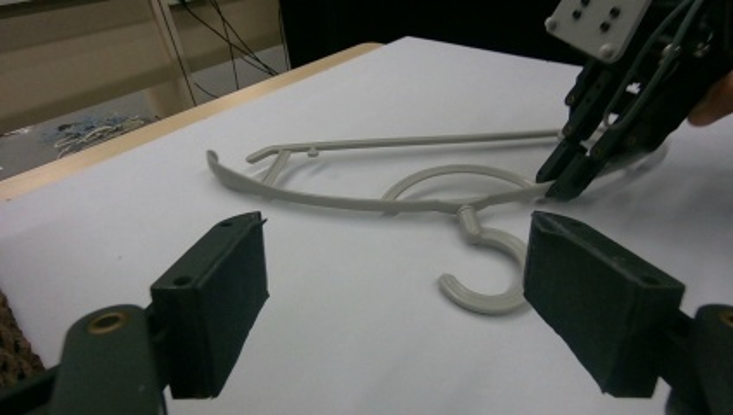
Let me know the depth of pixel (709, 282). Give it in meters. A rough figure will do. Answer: 0.23 meters
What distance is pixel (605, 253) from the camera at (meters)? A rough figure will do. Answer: 0.08 meters
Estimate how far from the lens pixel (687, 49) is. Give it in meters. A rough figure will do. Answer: 0.21 meters
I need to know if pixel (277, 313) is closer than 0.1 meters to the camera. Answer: no
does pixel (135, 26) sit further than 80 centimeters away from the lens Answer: yes
